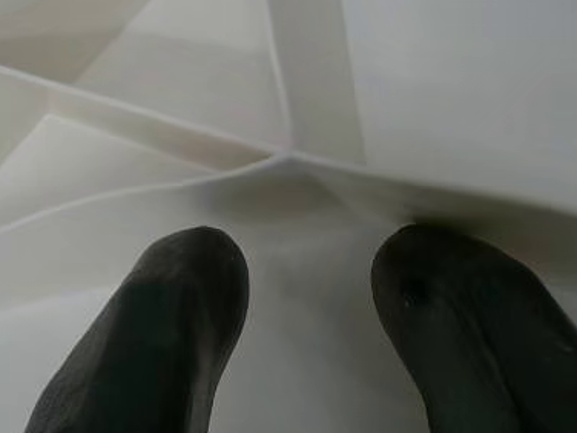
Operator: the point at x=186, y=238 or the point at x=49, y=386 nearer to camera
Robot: The point at x=49, y=386.
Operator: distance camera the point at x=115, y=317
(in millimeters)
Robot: 70 mm.
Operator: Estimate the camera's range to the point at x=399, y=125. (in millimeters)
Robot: 112 mm.
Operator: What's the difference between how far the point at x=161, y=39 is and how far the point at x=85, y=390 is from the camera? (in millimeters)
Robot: 93 mm.
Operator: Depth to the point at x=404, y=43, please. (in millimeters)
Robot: 120 mm.
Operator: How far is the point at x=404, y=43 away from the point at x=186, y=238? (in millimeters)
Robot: 59 mm.
